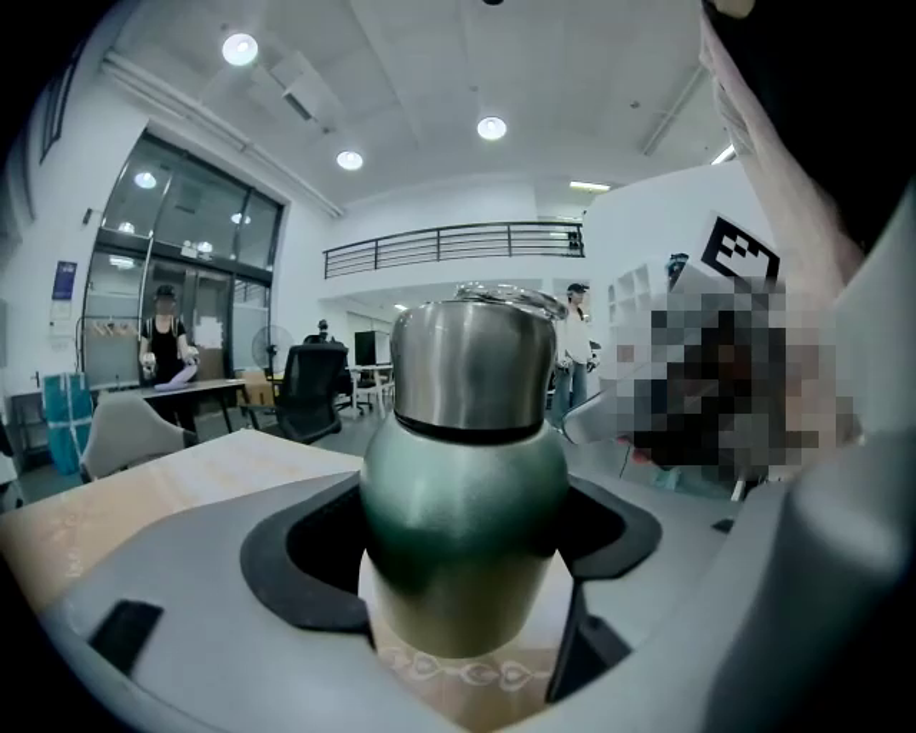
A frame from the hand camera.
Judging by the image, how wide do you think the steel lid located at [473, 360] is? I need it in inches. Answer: approximately 2.6 in
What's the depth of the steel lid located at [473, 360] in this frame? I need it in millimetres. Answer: approximately 79 mm
